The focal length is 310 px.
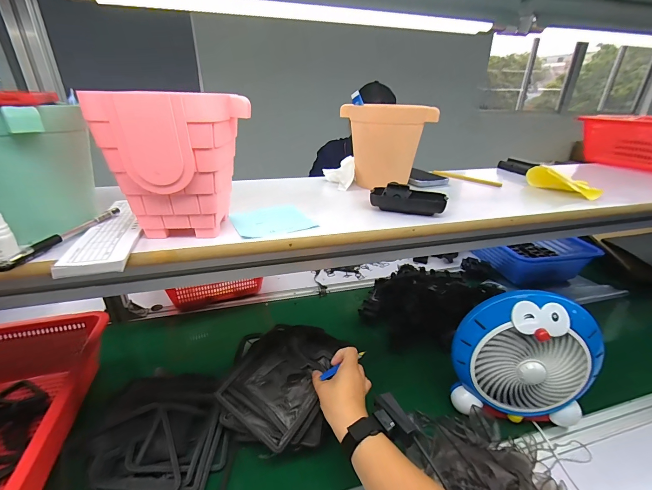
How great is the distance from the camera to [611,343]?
4.345 ft

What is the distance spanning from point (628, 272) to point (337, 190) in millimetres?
1093

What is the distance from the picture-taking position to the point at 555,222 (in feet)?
1.77

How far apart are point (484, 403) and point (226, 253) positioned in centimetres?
52.8

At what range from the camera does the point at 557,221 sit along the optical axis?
52.3 centimetres

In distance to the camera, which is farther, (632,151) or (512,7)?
(632,151)

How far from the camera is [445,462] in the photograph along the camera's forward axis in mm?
488

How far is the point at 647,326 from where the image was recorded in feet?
3.70

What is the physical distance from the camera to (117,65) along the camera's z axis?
3.887 ft

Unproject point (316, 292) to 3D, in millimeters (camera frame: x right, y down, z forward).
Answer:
(-27, 139, 926)

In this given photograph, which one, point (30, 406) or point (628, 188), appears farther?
point (628, 188)

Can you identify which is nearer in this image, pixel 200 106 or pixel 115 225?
pixel 200 106

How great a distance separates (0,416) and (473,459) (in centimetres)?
79.3

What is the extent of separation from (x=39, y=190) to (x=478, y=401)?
0.72 m

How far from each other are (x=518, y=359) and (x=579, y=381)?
0.370 ft

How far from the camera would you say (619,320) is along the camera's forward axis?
1.23 meters

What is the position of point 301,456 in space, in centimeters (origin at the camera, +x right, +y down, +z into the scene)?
(-4.0, 34.8, 51.9)

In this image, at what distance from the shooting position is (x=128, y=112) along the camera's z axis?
29.3 cm

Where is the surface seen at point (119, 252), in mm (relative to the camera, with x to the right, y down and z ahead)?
(-217, 8, 331)

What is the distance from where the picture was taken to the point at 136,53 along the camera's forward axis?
120.5cm

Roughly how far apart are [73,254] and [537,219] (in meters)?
0.61

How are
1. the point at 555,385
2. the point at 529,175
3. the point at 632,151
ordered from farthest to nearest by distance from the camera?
the point at 632,151, the point at 529,175, the point at 555,385

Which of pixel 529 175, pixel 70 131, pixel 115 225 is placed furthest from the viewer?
pixel 529 175
